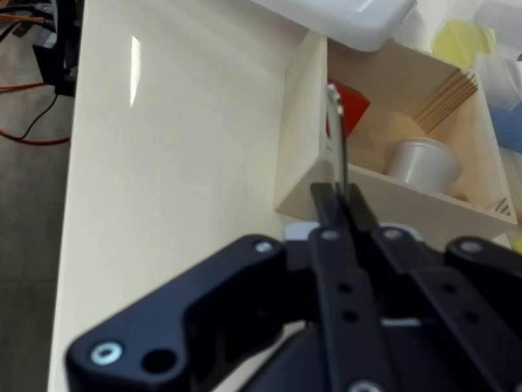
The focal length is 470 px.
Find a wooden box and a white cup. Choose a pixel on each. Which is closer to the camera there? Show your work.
Wooden box: pixel (401, 77), depth ≈ 36.1 cm
White cup: pixel (424, 165), depth ≈ 30.2 cm
Comparison: 30.2 < 36.1
Closer: white cup
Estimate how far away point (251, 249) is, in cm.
11.8
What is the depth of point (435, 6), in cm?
52.3
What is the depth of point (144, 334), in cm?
9.0
